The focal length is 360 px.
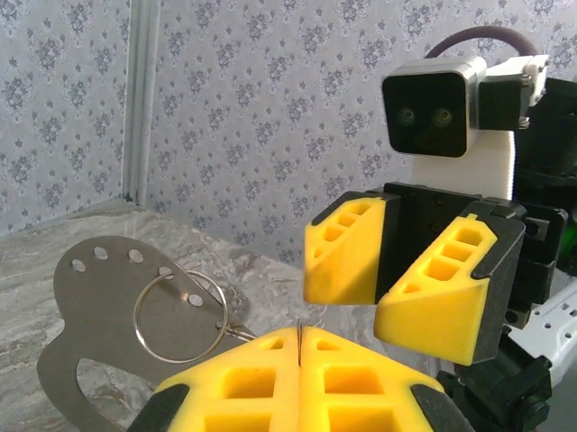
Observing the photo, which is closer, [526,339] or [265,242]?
[526,339]

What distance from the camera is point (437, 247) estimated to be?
138 millimetres

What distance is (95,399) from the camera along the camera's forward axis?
1.230 ft

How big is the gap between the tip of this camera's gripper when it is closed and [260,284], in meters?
0.553

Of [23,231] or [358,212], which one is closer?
[358,212]

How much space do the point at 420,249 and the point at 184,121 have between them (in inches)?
28.25

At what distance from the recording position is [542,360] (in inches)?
13.85

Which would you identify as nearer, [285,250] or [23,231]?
[23,231]

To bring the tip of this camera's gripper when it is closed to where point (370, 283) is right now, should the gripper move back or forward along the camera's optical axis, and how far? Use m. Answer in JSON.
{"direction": "forward", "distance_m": 0.087}

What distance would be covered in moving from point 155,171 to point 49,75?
0.987ft

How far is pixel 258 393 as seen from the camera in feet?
0.236

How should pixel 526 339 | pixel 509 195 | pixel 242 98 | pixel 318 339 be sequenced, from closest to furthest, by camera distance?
1. pixel 318 339
2. pixel 509 195
3. pixel 526 339
4. pixel 242 98

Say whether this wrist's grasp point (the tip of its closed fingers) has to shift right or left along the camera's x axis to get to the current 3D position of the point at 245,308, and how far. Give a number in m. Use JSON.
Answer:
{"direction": "left", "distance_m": 0.077}

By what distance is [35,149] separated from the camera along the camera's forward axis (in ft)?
2.046

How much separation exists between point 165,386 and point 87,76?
776mm

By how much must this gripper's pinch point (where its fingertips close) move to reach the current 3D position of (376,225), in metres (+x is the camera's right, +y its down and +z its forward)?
(0.040, -0.031, 0.081)

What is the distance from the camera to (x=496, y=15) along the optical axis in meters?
0.558

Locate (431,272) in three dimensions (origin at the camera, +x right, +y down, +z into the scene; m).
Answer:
(0.052, 0.021, 0.133)

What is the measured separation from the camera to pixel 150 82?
783 mm

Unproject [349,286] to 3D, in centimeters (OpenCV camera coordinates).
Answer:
(2.6, 3.3, 16.6)

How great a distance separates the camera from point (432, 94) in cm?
16.1

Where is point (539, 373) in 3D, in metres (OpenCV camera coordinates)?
(0.245, 0.156, 0.348)

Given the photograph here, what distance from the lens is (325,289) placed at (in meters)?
0.153

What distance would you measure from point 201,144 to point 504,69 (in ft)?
2.348

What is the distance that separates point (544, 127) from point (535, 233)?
8.0cm

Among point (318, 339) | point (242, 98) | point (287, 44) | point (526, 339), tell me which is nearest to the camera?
point (318, 339)

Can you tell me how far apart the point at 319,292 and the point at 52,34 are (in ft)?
2.274
